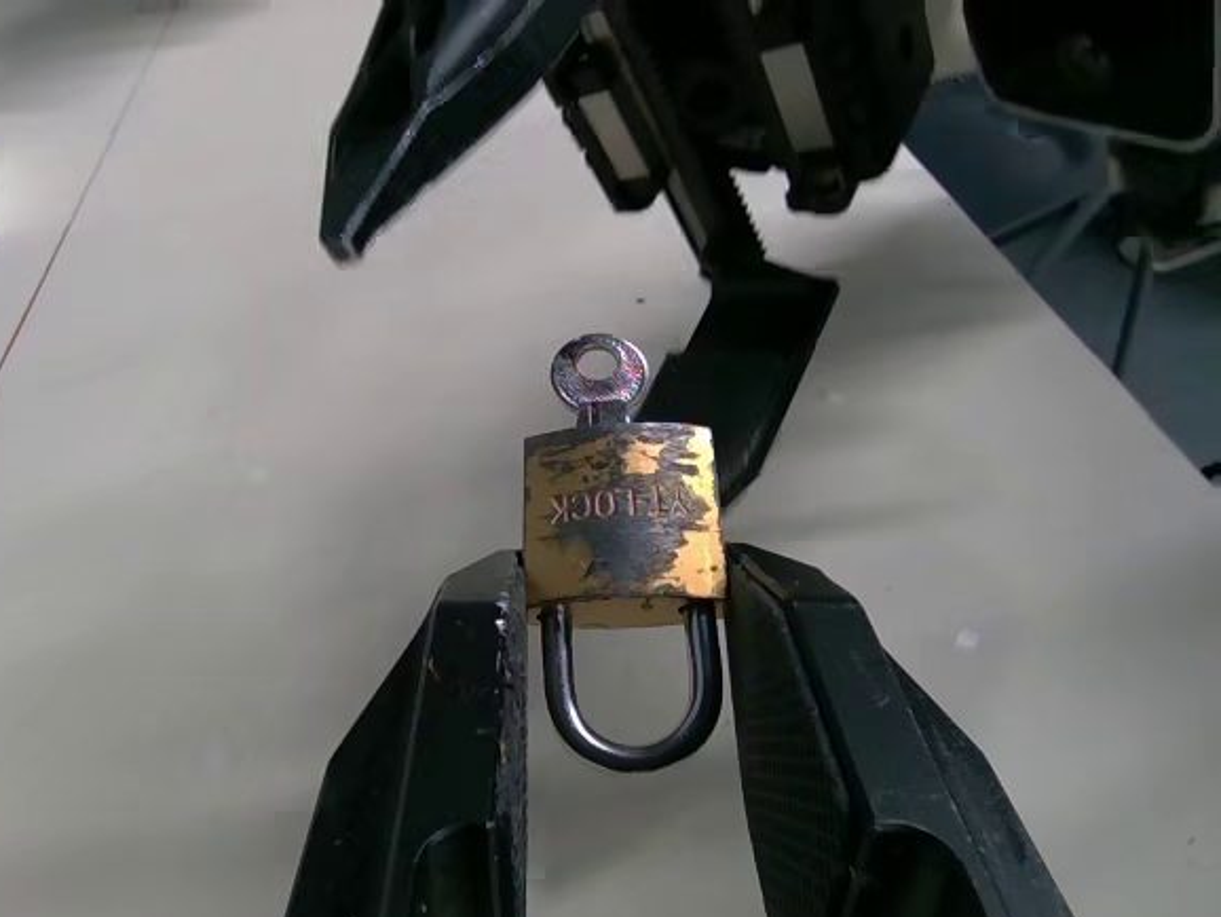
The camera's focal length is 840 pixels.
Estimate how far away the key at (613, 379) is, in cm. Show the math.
Actual span ~ 1.3 cm
Edges: (550, 379), (649, 379)
Span in the image = 649 - 550 = 99 px
Depth = focal length * actual span / span in the image = 840 * 1.3 / 99 = 11.0 cm
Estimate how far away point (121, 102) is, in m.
0.445
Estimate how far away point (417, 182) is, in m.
0.091
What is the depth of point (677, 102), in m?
0.136
